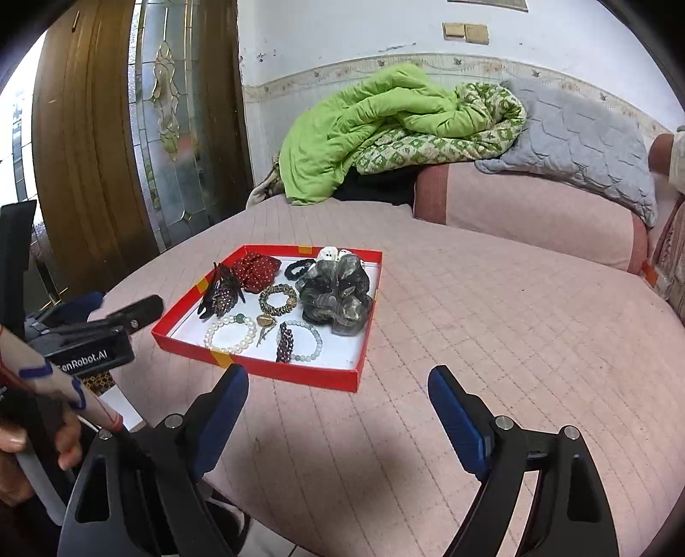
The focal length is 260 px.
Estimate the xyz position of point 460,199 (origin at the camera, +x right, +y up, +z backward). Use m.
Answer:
(0.329, 0.260, -0.624)

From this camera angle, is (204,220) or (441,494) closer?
(441,494)

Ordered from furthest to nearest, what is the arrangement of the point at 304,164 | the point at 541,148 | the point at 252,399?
the point at 304,164
the point at 541,148
the point at 252,399

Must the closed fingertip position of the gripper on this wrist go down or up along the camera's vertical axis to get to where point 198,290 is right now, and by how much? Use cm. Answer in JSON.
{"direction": "up", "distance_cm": 4.5}

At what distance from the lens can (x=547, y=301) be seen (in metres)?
0.336

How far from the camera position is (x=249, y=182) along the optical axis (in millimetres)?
1187

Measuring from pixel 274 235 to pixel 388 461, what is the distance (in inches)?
21.45

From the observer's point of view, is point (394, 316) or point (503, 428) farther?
point (394, 316)

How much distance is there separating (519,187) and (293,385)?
0.710 metres

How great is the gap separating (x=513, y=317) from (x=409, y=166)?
0.556 m

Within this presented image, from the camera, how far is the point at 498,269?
42.7cm

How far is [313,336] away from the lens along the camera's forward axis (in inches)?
11.67

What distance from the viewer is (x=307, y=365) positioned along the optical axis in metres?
0.263

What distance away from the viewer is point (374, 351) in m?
0.285

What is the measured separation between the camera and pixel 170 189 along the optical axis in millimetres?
850

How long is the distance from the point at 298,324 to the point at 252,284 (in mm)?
108

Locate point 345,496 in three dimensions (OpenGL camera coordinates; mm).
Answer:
(5, -150, -156)

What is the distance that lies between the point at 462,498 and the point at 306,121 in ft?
3.402

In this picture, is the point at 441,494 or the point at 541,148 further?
the point at 541,148

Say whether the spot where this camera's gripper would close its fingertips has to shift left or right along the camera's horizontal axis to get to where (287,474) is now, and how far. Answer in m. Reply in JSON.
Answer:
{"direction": "left", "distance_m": 0.041}

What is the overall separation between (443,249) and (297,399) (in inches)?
16.43

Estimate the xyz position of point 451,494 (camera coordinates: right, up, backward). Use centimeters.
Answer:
(8.6, -15.1, -14.5)

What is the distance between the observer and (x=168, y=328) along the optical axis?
0.990 ft

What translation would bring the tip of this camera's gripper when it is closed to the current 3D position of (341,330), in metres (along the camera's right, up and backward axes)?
(0.002, -0.001, -0.161)

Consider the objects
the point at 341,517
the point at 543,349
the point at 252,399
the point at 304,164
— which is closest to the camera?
the point at 341,517

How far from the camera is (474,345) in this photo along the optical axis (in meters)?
0.282

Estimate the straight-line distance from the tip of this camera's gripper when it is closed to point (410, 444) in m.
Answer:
0.118
